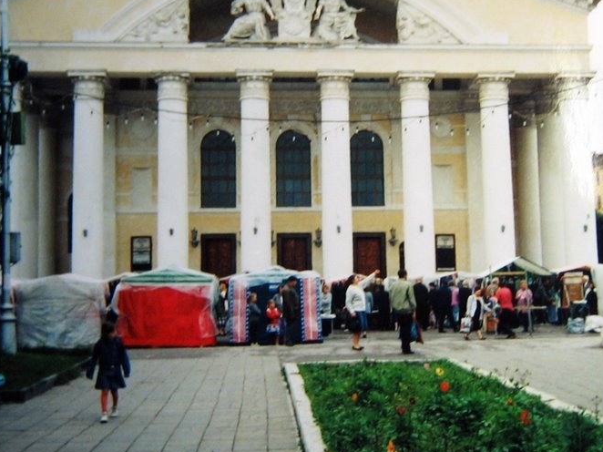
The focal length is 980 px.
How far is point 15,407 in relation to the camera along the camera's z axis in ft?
47.6

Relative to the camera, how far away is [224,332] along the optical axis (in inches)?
1262

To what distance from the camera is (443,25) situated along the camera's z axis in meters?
38.4

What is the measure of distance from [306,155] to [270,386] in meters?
25.5

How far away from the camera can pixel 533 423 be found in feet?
30.3

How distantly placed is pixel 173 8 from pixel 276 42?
4228mm

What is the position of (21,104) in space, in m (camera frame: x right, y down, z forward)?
(-10.56, -4.58, 36.70)

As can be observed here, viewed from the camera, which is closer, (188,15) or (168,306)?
(168,306)

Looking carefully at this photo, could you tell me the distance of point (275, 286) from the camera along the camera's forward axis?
28.5 metres

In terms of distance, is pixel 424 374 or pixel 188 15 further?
pixel 188 15

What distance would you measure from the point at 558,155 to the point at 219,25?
590 inches

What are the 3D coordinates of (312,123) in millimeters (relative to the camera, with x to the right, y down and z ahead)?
(485, -4364, 41583)

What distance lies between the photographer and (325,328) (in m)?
31.3

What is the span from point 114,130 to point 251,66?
7.19m

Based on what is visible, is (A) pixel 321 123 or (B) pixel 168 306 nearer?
(B) pixel 168 306

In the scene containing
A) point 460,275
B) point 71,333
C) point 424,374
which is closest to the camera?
point 424,374

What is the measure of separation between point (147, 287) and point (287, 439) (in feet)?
55.2

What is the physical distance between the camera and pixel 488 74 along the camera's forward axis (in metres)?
38.2

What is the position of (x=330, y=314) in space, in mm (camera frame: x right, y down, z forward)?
(933, 2886, 32041)

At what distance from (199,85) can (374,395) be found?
99.2 ft

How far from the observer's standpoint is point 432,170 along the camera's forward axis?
42081 mm

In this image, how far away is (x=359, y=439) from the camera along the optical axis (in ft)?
31.5

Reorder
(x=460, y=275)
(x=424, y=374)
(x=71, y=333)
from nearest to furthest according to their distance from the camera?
(x=424, y=374), (x=71, y=333), (x=460, y=275)
